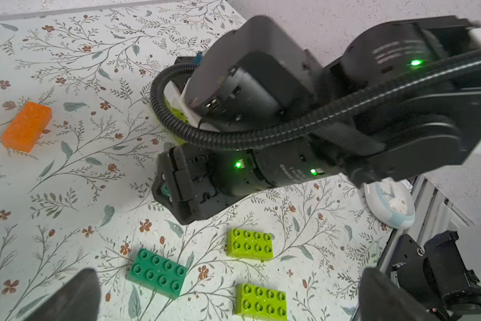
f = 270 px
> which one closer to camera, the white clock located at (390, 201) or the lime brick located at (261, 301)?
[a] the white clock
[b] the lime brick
[b]
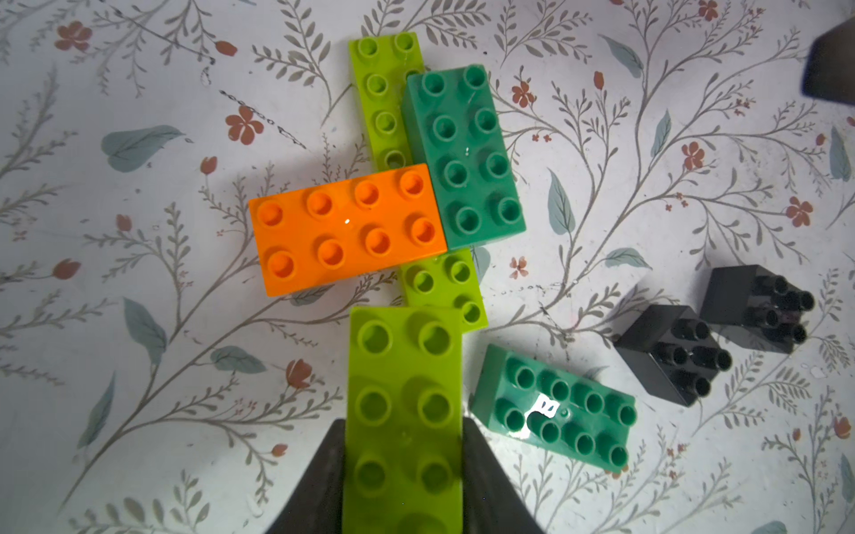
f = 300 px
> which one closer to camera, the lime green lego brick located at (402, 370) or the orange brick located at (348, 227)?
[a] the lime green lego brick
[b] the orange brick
[a]
